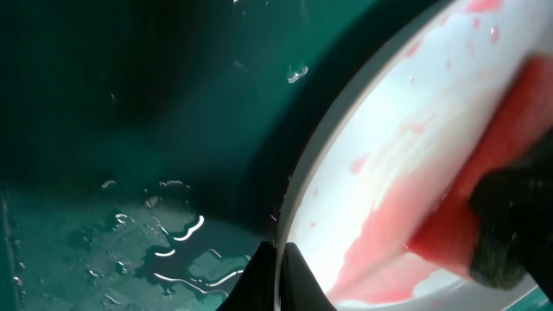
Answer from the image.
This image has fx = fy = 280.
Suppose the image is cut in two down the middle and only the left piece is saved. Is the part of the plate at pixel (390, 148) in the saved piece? no
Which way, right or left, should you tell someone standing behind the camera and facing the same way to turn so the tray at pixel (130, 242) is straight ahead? left
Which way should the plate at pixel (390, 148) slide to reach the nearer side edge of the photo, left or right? right
